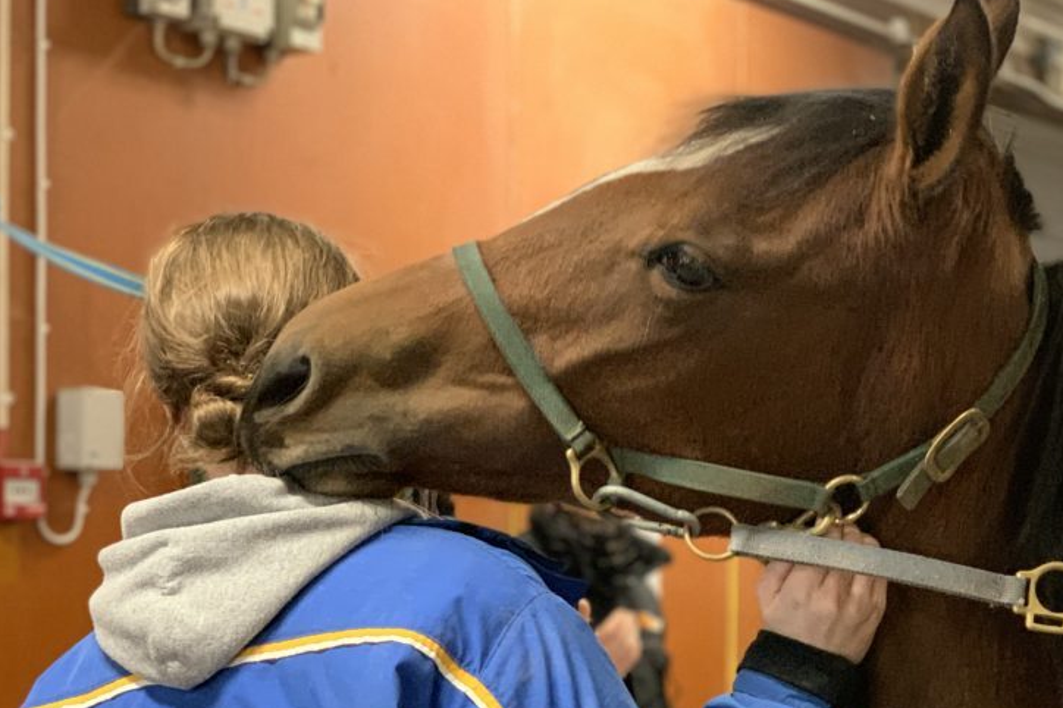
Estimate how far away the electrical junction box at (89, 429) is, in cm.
240.4
